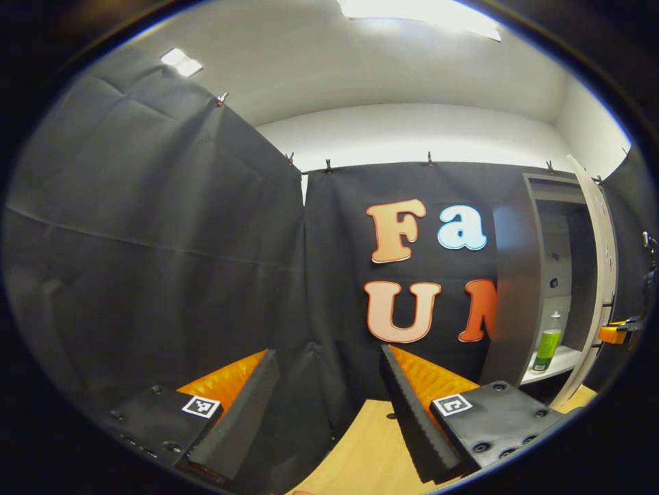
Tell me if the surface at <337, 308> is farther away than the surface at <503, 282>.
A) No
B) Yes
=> B
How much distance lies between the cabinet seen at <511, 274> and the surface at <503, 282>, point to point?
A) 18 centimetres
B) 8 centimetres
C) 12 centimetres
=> B
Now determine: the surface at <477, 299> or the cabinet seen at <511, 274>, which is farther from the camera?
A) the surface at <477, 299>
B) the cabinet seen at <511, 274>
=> A
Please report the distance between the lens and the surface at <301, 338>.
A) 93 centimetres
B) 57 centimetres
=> A
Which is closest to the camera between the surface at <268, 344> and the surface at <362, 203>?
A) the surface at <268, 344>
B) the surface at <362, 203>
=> A
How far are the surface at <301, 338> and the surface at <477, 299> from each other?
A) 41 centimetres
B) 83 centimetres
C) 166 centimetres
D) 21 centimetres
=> B
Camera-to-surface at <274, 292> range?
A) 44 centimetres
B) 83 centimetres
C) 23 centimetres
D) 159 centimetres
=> B
